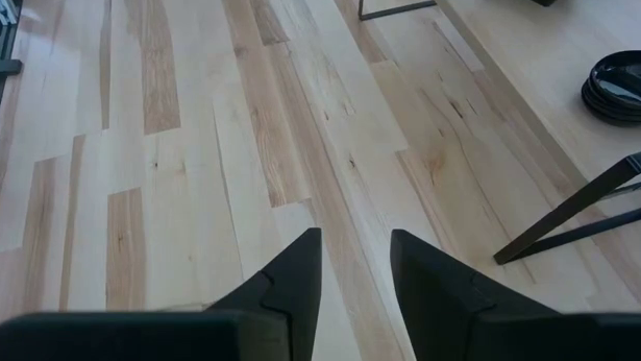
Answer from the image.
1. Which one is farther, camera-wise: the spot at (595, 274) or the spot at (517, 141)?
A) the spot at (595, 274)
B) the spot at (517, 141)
B
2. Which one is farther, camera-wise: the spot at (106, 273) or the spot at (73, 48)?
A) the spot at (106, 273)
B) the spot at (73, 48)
B
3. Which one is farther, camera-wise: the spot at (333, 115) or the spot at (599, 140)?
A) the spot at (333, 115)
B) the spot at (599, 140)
A
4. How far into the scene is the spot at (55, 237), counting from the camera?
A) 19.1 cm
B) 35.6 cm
B
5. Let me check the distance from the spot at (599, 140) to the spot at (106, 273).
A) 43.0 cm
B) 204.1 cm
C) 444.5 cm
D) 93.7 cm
A
